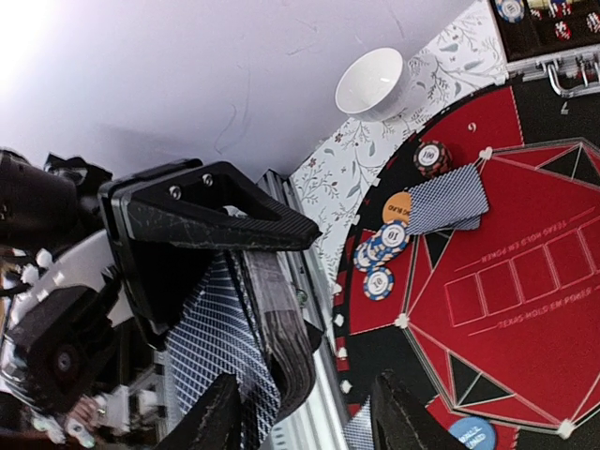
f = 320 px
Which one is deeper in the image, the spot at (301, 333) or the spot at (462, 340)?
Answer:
spot at (462, 340)
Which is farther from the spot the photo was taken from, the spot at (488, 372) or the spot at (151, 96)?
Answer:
spot at (151, 96)
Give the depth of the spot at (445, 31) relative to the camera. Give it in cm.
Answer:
41.0
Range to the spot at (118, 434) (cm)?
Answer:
75.4
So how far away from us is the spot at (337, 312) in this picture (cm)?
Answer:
39.0
